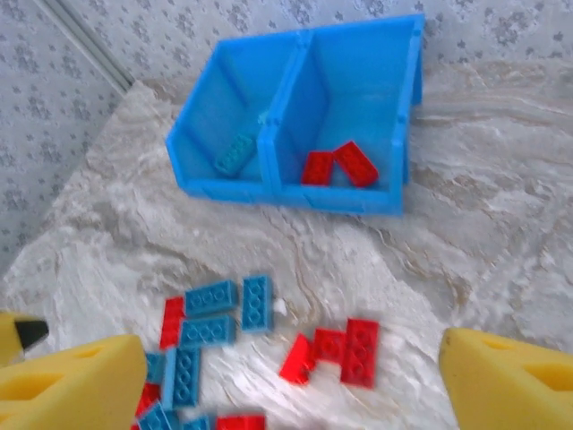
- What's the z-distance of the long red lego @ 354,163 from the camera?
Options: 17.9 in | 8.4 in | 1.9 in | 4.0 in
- 17.9 in
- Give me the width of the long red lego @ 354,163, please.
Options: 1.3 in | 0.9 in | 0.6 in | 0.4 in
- 1.3 in
